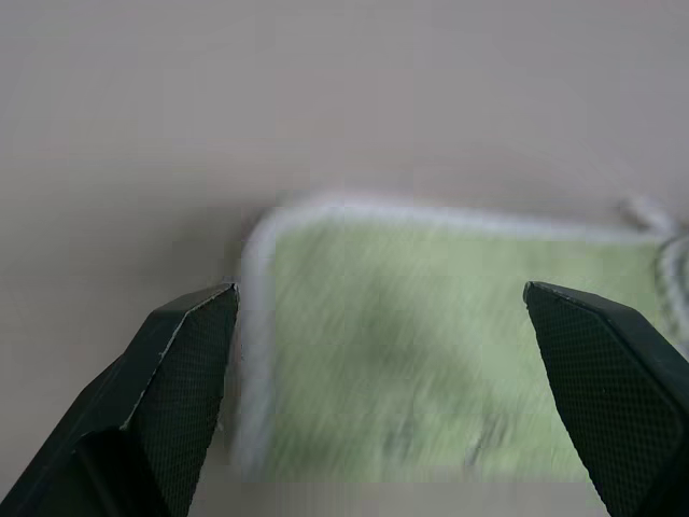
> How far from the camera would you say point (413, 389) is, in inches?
Somewhere near 6 inches.
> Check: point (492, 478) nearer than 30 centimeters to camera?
Yes.
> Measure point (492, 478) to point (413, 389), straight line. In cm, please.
My estimate is 4 centimeters.
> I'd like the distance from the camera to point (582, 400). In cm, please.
About 8 centimeters.
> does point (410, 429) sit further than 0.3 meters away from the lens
No.
